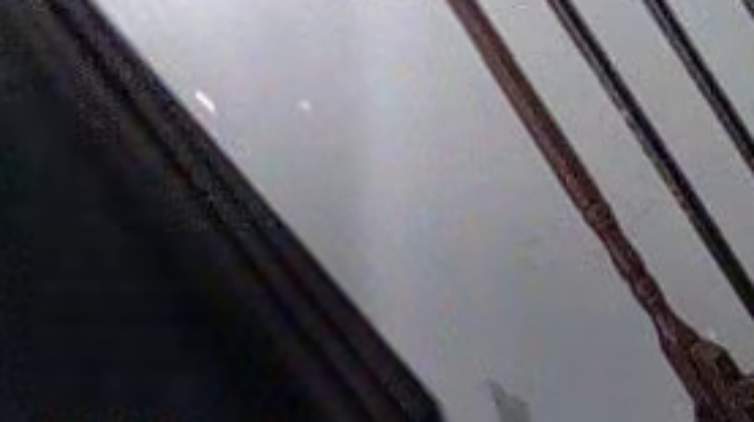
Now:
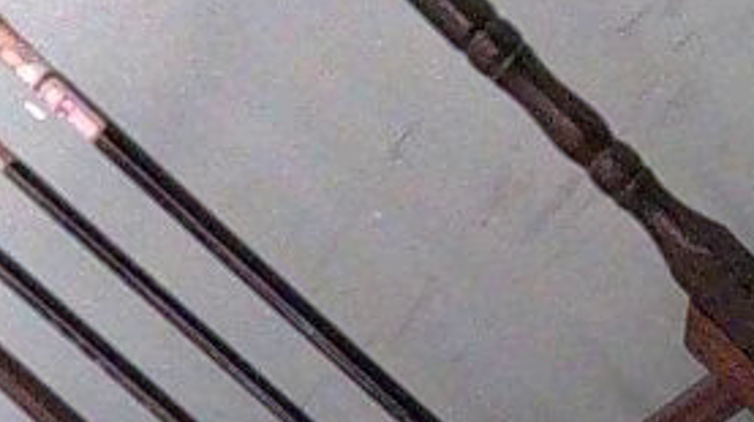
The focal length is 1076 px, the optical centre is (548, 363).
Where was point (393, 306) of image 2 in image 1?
out of view
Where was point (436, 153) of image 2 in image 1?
out of view
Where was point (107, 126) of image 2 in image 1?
out of view
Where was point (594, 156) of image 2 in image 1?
out of view
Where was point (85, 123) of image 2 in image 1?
out of view
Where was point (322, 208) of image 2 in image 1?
out of view
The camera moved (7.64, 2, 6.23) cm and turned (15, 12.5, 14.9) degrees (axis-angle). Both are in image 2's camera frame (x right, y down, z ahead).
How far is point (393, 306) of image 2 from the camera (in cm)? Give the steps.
Same point in image 1: out of view, so can't triangulate
Depth by eye ≈ 47.5 cm
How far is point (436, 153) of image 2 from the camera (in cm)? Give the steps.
Same point in image 1: out of view, so can't triangulate
Depth by eye ≈ 41.6 cm
